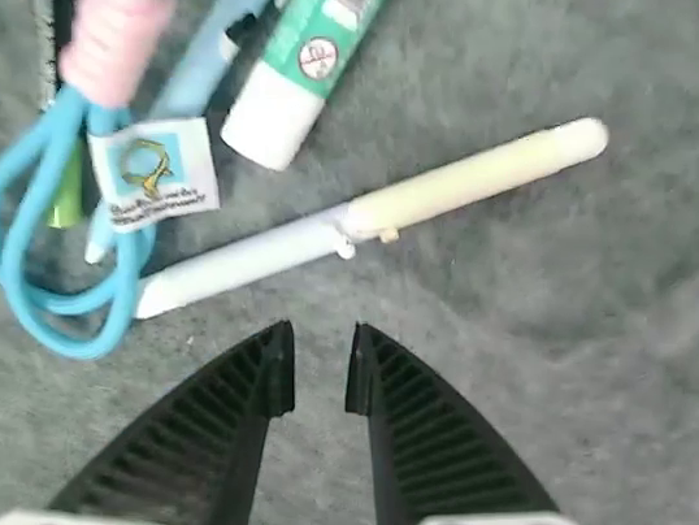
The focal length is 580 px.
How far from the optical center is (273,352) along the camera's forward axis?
118mm

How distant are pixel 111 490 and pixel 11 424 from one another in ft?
0.44

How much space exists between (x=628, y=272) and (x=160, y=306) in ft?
0.45

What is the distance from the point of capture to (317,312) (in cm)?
17.9

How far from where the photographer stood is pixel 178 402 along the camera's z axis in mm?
102

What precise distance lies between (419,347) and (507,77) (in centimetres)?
8.3

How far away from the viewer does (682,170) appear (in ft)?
0.55

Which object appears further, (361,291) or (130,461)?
(361,291)

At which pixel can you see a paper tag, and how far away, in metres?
(150, 170), 0.148 metres

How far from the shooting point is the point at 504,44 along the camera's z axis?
6.15 inches

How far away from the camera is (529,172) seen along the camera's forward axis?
0.531 ft

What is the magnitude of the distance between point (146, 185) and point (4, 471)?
0.12 metres

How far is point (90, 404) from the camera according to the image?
7.45 inches

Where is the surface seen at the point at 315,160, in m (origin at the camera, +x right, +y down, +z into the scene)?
(-0.010, -0.029, 0.165)

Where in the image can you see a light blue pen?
(241,14)

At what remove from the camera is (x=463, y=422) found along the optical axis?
10.1 centimetres

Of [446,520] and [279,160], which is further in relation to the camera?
[279,160]

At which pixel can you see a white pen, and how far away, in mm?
[372,217], 162 mm

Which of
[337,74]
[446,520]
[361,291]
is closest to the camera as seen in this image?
[446,520]

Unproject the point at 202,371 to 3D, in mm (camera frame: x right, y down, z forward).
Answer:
(-28, 21, 113)
